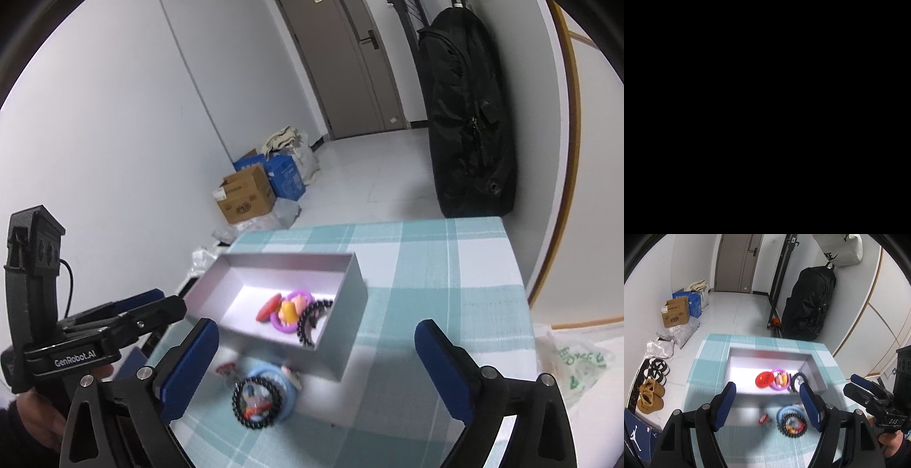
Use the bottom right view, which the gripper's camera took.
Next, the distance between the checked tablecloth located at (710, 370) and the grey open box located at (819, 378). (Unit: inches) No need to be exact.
It's about 9 inches.
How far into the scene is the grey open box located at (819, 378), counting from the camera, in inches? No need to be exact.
I'd say 8 inches.
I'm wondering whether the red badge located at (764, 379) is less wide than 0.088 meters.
yes
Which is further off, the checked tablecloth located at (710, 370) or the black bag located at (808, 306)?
I'd go with the black bag.
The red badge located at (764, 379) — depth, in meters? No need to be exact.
Depth: 0.23 meters.
